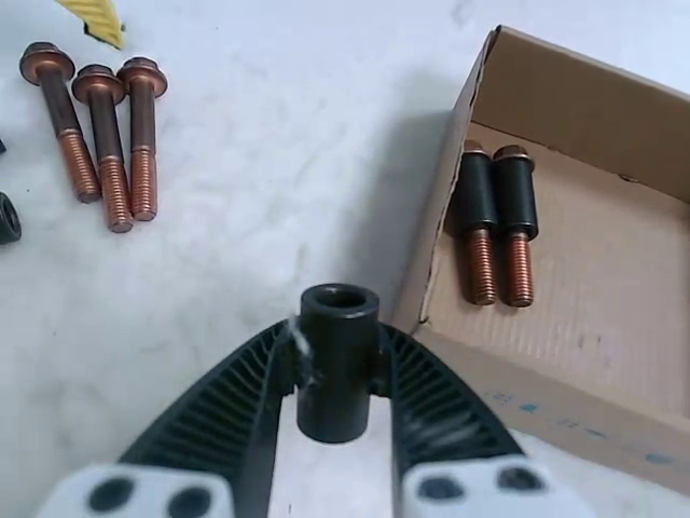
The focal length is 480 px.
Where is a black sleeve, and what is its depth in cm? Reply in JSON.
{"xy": [337, 372], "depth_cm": 11.9}
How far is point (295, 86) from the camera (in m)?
0.243
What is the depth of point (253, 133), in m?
0.226
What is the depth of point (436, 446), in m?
0.086
